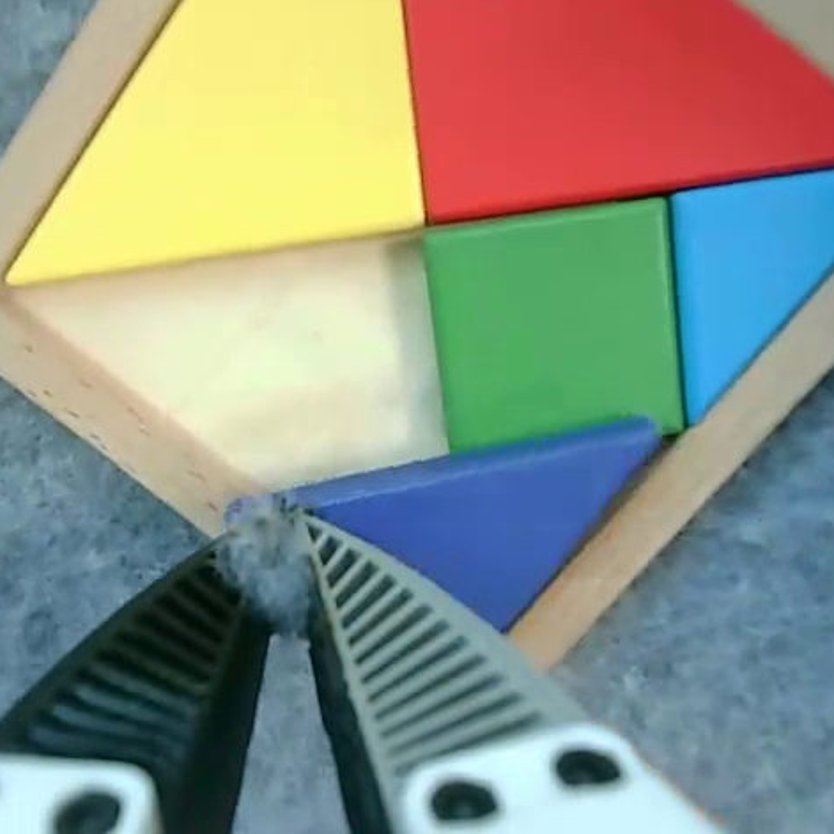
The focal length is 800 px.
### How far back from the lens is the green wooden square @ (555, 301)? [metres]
0.122

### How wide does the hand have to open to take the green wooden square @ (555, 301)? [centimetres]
3.5

